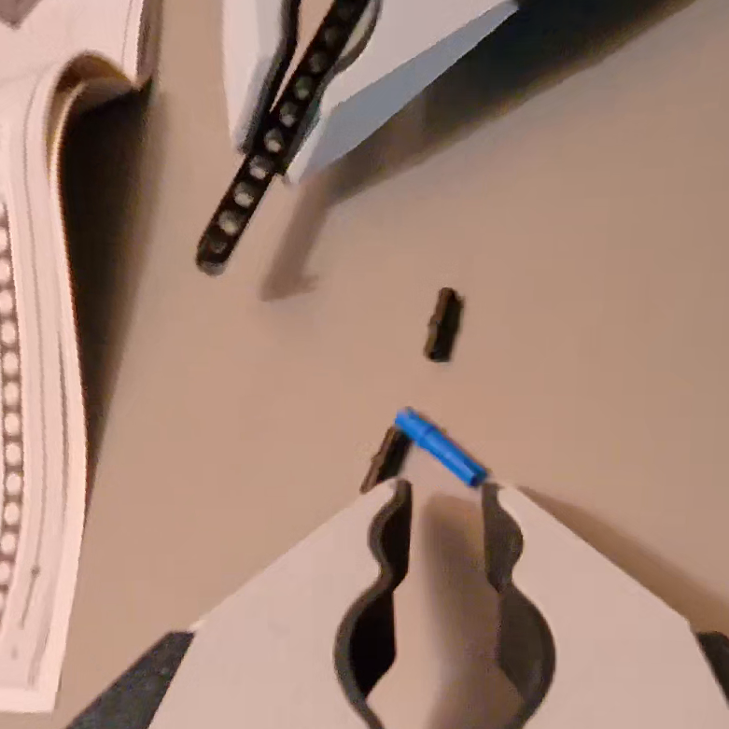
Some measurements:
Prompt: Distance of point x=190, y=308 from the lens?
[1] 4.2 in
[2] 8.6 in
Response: 2

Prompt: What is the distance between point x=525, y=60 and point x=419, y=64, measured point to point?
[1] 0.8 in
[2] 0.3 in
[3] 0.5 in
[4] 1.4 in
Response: 4

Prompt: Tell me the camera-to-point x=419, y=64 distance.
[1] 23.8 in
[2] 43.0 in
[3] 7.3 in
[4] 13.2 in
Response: 3

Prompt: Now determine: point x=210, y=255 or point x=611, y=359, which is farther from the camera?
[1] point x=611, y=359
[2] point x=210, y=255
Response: 2

